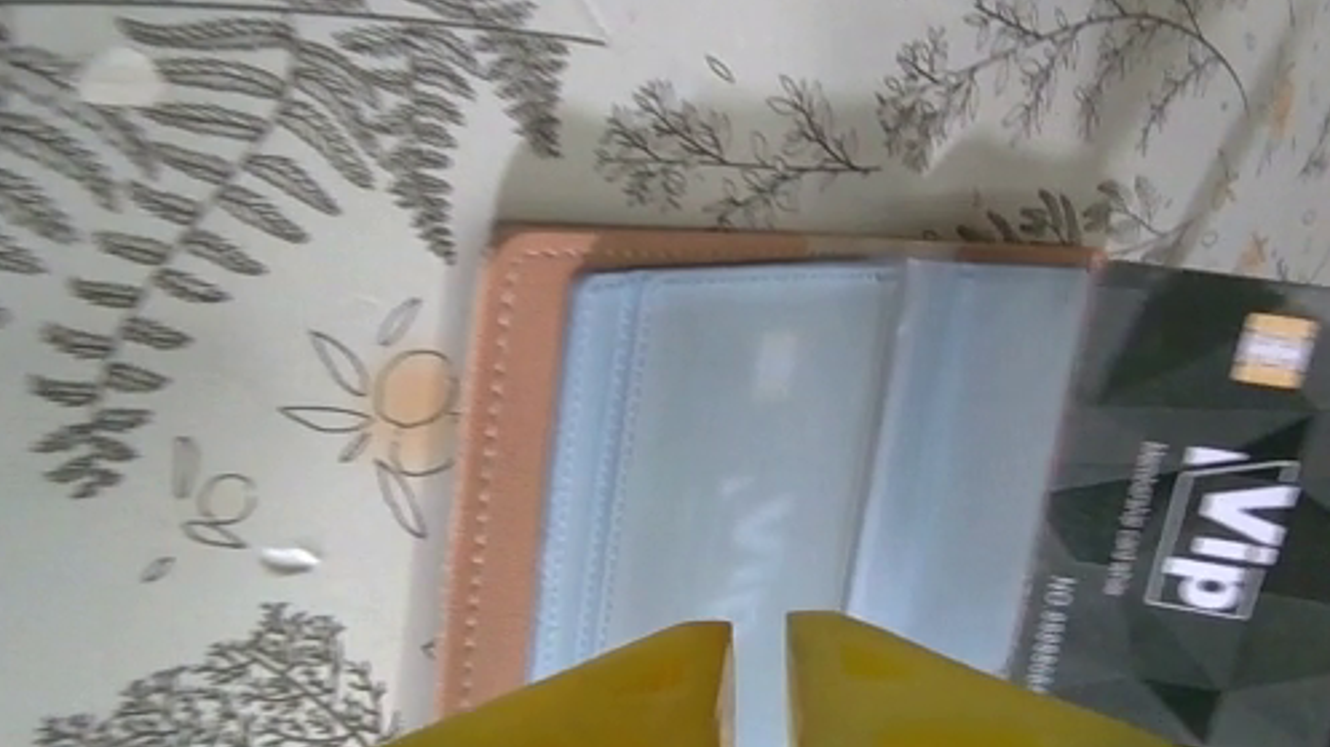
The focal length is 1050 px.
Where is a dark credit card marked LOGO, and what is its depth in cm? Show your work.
Location: (1229, 510)
Opposite edges: (1168, 518), (1279, 547)
Size in the image = sqrt((1279 - 1168)**2 + (547 - 518)**2) = 115 px
Physical size ~ 1.7 cm
Distance from the camera = focal length * physical size / size in the image = 1050 * 1.7 / 115 = 15.5 cm
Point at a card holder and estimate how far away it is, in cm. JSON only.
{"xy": [814, 432], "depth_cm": 17.3}
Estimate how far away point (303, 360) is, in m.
0.12
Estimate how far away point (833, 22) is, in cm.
16.7
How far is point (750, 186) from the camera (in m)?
0.16
